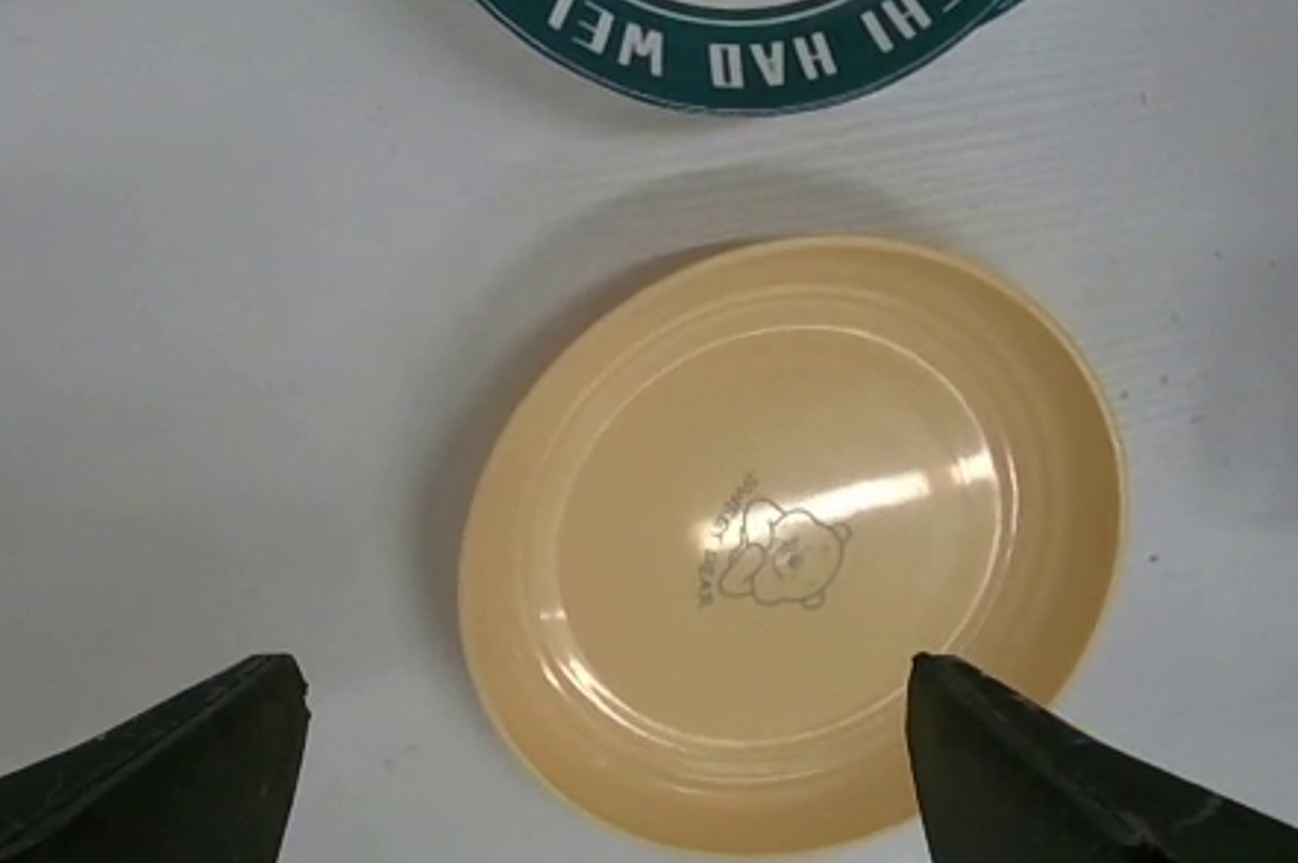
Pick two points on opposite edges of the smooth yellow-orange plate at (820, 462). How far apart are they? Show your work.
Physical size ≈ 19.4 cm
Edge pixels: (523, 761), (1052, 322)
Size in pixels = √((1052 − 523)² + (761 − 322)²) = 687 px
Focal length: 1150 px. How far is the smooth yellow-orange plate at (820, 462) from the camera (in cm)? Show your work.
Distance from the camera = focal length × physical size ÷ size in pixels = 1150 × 19.4 ÷ 687 = 32.5 cm
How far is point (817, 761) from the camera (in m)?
0.377
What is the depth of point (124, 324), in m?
0.291
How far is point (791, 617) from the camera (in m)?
0.358
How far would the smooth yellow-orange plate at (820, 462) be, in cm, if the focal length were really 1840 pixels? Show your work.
Distance from the camera = focal length × physical size ÷ size in pixels = 1840 × 19.4 ÷ 687 = 52.0 cm
